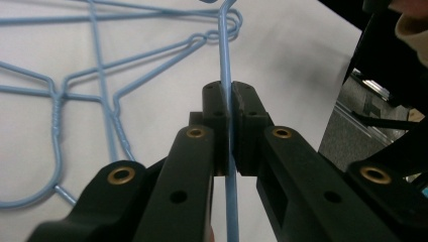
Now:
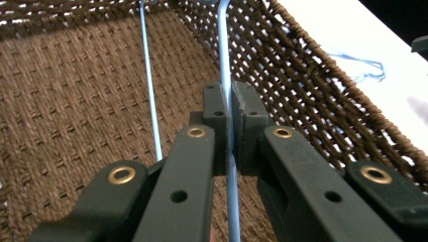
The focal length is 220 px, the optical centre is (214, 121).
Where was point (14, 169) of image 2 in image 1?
out of view
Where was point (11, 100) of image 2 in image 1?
out of view
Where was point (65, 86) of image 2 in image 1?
out of view
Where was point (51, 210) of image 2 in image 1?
out of view
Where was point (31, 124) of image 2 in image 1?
out of view
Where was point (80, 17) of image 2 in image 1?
out of view
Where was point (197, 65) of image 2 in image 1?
out of view
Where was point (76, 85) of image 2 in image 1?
out of view
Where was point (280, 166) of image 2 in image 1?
on the gripper
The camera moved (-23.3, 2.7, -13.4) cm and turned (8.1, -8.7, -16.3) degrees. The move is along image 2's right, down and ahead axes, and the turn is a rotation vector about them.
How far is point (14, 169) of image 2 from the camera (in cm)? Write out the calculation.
Same point in image 1: out of view, so can't triangulate
Depth by eye ≈ 17.3 cm
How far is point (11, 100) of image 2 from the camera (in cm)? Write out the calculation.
Same point in image 1: out of view, so can't triangulate
Depth by eye ≈ 19.6 cm
